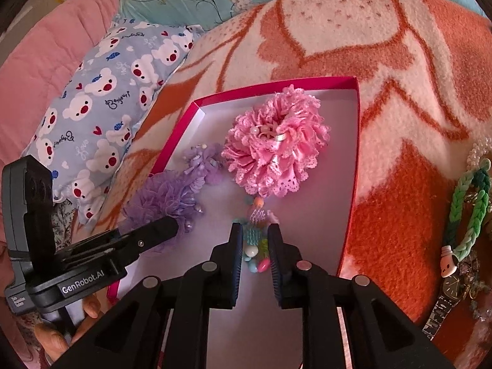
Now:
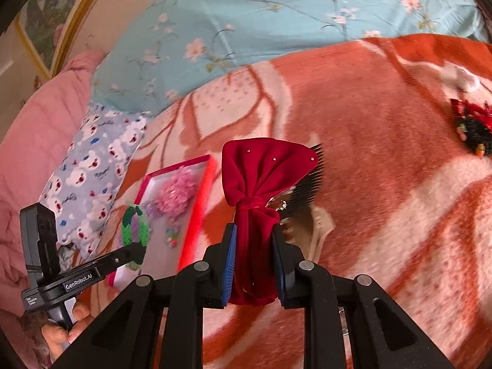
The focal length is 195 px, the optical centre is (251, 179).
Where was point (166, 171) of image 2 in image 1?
[232, 97]
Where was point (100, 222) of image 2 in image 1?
[107, 173]
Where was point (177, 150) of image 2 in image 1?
[255, 68]
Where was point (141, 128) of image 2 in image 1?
[186, 45]
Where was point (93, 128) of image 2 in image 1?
[113, 41]
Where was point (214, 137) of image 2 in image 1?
[336, 57]
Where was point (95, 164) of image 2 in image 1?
[108, 88]
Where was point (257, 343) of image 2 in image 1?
out of view
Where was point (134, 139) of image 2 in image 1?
[172, 57]
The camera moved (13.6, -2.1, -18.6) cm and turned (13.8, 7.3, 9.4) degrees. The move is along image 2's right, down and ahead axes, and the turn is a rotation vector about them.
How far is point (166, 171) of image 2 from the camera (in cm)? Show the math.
In image 1: (232, 97)
Lens distortion: too large to triangulate
Depth ≈ 41.9 cm
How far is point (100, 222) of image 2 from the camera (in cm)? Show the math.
In image 1: (107, 173)
Lens distortion: too large to triangulate
Depth ≈ 46.0 cm
